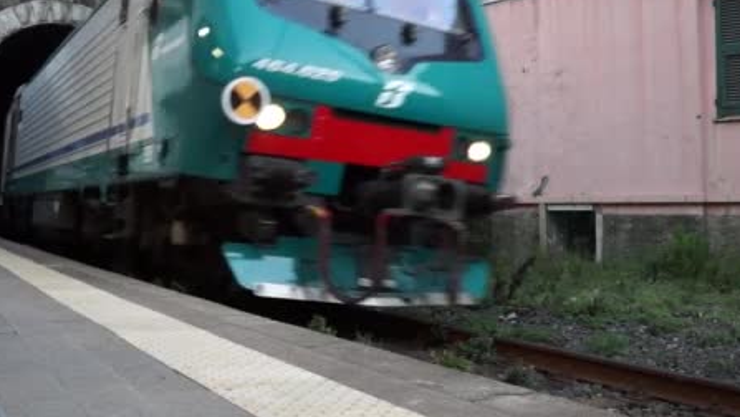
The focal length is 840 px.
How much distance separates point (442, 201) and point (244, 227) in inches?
47.0

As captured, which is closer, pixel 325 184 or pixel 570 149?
pixel 325 184

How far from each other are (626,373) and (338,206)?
1.93m

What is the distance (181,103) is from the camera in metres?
5.14

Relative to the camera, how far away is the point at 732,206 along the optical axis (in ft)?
27.9

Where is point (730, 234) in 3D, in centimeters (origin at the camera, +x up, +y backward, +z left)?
(-26, -852, -363)

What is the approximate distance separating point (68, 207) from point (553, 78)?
5.78 m

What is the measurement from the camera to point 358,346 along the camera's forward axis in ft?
12.1

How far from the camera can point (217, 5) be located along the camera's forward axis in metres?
4.81

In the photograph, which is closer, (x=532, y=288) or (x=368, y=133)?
(x=368, y=133)

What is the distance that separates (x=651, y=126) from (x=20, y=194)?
9.80 m

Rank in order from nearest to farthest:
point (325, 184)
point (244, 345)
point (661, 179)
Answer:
point (244, 345)
point (325, 184)
point (661, 179)

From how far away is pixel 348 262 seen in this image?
5014mm

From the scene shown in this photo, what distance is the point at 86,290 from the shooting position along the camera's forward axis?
214 inches

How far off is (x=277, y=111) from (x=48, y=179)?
638 cm

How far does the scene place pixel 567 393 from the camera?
4.28 metres

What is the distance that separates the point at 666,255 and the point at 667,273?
0.76 feet

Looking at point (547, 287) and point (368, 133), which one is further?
point (547, 287)

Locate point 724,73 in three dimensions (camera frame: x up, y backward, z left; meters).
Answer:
(1.36, -8.57, -3.58)

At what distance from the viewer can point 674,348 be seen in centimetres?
536

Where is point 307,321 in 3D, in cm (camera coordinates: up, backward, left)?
(-82, -608, 45)

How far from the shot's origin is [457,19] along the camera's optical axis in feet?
19.5

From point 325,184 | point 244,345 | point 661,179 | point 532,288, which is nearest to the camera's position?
point 244,345
